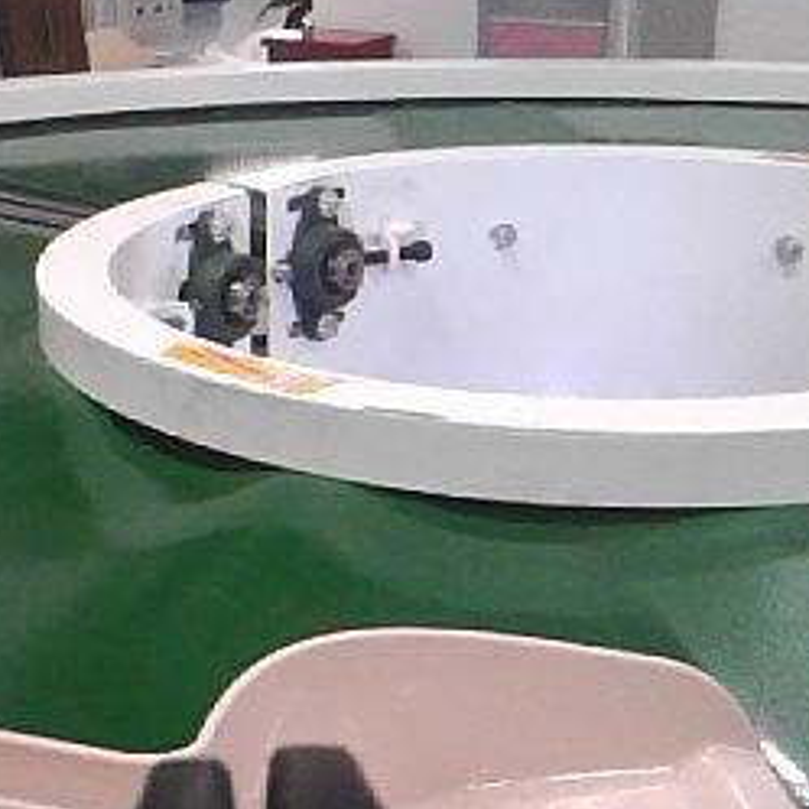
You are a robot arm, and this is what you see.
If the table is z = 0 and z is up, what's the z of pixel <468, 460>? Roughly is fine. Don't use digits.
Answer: One inch
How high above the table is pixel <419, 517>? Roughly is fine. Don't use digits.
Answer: Zero inches
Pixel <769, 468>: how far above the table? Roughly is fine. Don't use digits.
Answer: One inch
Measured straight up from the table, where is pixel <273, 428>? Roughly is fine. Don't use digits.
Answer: One inch
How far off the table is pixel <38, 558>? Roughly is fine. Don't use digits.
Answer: Zero inches
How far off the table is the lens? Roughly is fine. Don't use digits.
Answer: Ten inches
